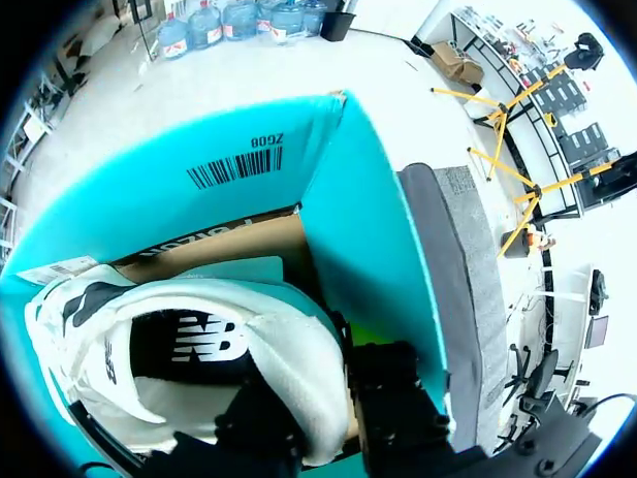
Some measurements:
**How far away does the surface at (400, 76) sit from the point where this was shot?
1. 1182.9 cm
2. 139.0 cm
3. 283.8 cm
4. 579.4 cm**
2

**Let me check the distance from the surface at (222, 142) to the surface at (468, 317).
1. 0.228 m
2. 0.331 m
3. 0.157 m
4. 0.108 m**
2

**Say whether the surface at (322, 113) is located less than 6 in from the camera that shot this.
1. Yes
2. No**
1

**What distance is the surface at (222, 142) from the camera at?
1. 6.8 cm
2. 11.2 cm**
1

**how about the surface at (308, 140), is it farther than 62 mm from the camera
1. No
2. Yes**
2

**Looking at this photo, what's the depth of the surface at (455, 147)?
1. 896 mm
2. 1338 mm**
2

